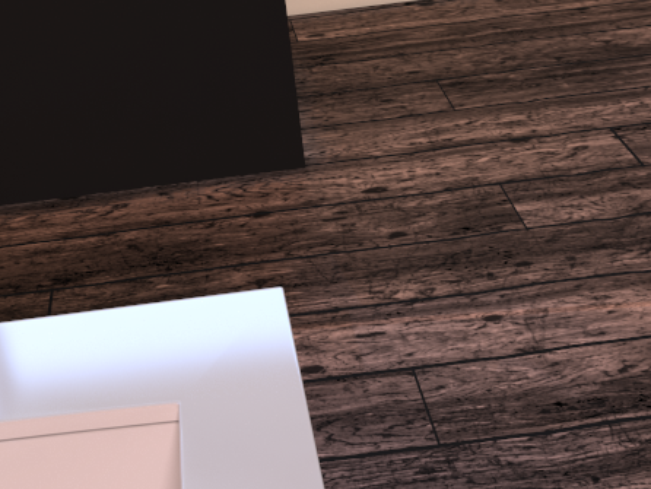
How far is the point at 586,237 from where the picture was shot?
244cm

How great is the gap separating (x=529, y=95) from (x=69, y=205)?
1.12 m

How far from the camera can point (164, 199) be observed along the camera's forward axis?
274cm

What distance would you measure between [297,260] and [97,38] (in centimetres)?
63

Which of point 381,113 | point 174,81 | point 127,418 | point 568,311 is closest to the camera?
point 127,418

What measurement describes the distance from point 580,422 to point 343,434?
0.35 metres

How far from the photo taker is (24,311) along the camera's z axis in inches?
93.1

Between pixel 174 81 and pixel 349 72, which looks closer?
pixel 174 81

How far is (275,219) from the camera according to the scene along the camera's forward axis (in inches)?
103

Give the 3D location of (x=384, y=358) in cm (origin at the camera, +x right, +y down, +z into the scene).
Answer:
(10, 19, 214)

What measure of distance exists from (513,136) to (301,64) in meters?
0.75

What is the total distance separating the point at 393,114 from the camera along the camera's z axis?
10.0 feet

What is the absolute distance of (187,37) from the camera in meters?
2.63

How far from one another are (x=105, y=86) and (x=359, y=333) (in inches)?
32.9

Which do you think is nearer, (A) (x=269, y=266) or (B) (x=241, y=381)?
(B) (x=241, y=381)

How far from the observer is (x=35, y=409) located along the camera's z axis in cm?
90

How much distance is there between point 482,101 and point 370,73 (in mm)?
360

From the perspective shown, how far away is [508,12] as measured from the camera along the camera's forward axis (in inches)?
144

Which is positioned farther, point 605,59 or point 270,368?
point 605,59

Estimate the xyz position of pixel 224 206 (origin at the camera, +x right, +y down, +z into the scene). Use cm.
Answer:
(-21, -8, 268)

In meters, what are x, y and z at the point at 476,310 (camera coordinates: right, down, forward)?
(0.26, 0.11, 2.24)

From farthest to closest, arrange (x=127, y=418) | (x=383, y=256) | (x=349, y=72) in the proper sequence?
(x=349, y=72) → (x=383, y=256) → (x=127, y=418)

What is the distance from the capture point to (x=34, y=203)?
2774 millimetres
